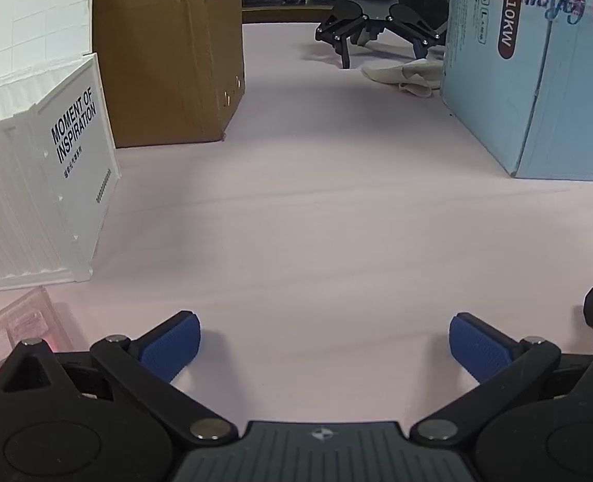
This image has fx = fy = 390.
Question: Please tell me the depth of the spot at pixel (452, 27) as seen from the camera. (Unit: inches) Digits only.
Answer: 12.3

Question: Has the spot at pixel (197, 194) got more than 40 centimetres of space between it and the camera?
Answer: no

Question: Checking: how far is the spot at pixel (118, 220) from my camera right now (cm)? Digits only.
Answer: 22.4

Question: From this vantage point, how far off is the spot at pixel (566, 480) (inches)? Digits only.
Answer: 1.5

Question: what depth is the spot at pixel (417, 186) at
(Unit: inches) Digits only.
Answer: 9.7

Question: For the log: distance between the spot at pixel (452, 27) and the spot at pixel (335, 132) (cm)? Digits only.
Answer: 16.7

